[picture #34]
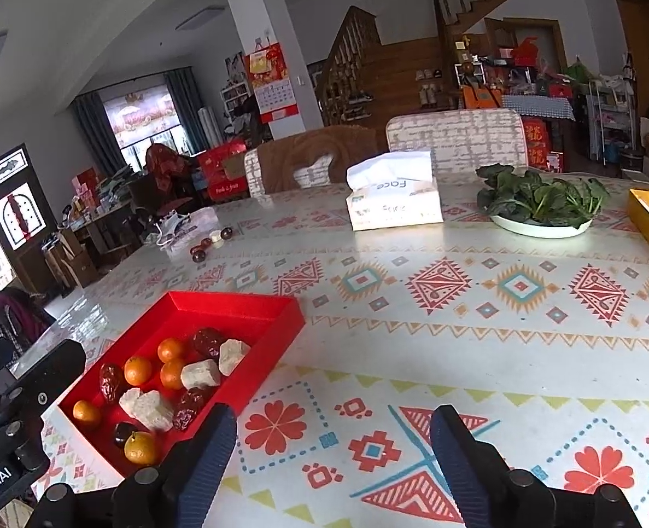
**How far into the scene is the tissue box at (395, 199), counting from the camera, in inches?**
18.9 inches

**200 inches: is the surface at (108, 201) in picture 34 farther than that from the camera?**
No

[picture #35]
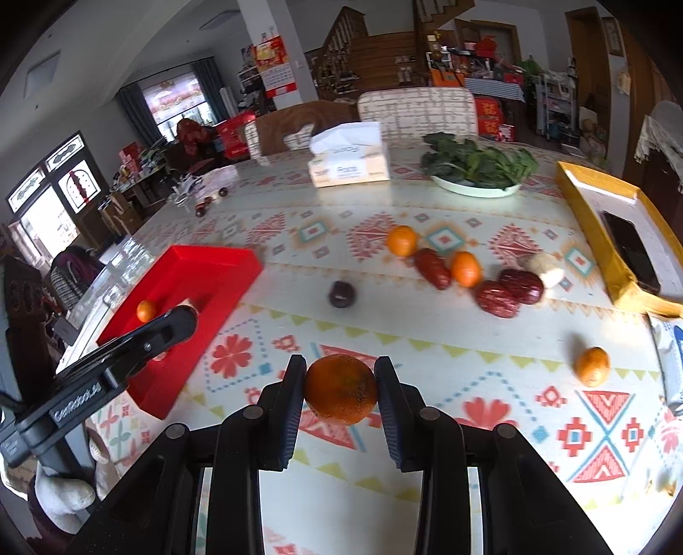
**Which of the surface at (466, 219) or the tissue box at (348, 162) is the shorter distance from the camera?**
The surface at (466, 219)

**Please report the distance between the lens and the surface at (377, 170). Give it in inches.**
16.2 inches

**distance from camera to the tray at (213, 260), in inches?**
14.8 inches

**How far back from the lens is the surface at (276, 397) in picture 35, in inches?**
3.5 inches

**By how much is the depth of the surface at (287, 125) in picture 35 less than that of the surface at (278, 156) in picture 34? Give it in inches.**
9.0 inches

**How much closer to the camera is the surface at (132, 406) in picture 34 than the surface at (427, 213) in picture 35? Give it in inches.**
2.2 inches

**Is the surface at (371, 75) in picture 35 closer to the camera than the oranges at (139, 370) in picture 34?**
No

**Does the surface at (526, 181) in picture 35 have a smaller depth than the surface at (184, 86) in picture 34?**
Yes

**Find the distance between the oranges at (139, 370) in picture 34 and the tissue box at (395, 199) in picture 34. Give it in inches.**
16.0 inches

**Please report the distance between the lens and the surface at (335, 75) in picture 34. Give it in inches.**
135.9 inches

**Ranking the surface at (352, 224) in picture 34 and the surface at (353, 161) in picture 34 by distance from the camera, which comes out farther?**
The surface at (353, 161) in picture 34

